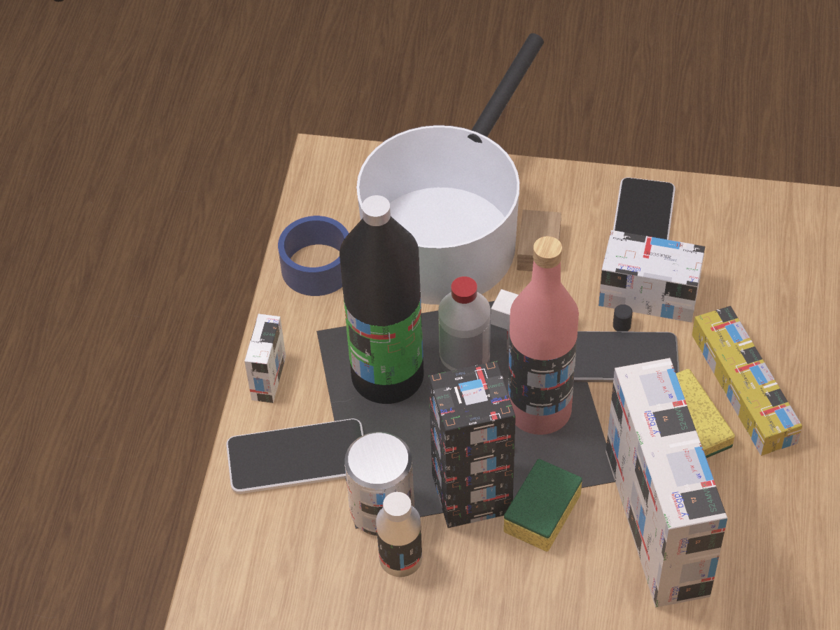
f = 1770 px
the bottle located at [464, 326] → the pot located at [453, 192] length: 0.31 meters.
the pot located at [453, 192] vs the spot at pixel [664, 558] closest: The spot at pixel [664, 558].
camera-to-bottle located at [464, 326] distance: 2.05 meters.
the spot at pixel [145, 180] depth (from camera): 3.36 meters.
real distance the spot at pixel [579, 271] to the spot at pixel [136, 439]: 1.07 meters.
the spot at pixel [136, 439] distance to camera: 3.00 meters.
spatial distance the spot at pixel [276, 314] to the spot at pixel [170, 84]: 1.43 meters.
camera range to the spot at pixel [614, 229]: 2.26 meters.
